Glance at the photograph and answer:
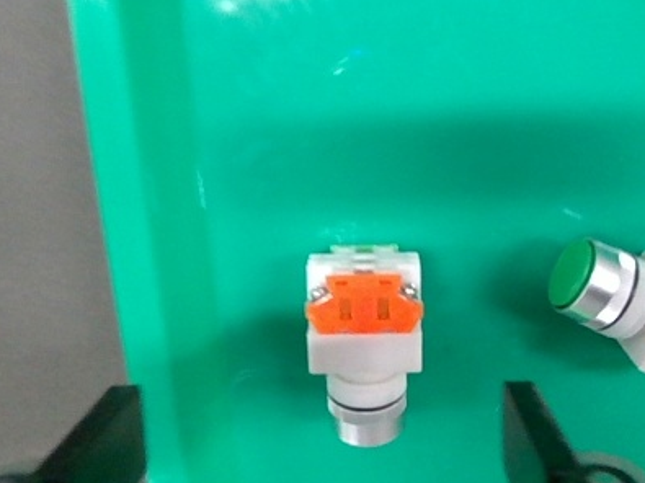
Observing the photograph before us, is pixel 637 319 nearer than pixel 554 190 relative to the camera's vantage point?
Yes

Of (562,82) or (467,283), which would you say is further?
(467,283)

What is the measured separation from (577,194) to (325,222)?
0.088m

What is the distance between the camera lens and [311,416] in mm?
248

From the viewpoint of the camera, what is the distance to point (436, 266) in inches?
8.86

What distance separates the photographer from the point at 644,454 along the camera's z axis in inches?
9.54

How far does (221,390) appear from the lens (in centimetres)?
24.1

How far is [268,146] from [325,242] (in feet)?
0.129

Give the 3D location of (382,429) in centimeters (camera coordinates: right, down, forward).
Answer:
(2.1, 6.3, 21.7)

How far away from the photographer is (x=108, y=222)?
19.9cm

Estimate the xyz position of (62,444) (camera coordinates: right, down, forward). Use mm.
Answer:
(-51, 40, 131)

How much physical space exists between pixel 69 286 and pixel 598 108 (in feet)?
0.645

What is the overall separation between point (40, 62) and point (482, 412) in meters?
0.201

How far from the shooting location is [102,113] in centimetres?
18.8

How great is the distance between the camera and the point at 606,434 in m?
0.241

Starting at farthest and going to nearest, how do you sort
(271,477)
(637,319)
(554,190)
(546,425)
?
(271,477), (554,190), (637,319), (546,425)

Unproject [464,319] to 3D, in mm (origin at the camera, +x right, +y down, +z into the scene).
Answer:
(52, 28, 231)

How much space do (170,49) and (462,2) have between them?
0.310 feet

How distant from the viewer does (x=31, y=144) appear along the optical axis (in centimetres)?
22.2

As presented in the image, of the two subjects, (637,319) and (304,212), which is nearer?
(637,319)

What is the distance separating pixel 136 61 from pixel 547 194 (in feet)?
0.461

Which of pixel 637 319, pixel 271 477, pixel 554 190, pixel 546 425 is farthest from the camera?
pixel 271 477

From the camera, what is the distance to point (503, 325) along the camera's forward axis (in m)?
0.230
